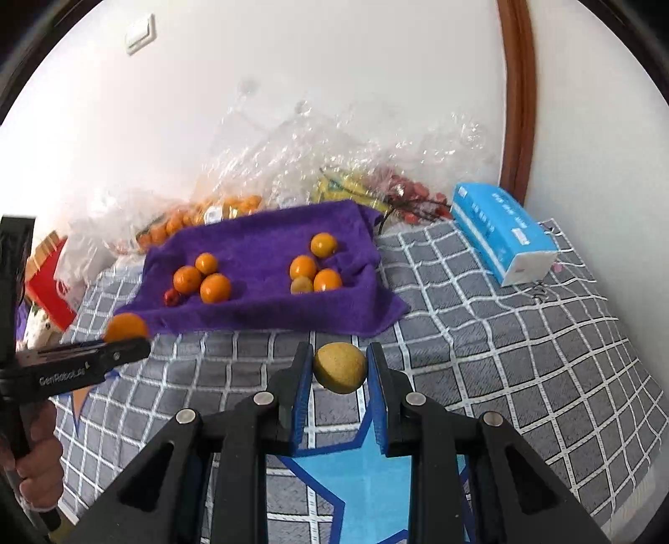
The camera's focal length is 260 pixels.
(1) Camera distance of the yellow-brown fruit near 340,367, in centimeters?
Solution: About 10.7 centimeters
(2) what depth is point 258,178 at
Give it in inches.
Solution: About 17.1 inches
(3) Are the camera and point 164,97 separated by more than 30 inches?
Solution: No
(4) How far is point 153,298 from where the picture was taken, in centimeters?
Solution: About 29.8 centimeters
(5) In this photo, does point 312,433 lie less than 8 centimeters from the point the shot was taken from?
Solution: No
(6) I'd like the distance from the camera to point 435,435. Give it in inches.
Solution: About 2.4 inches
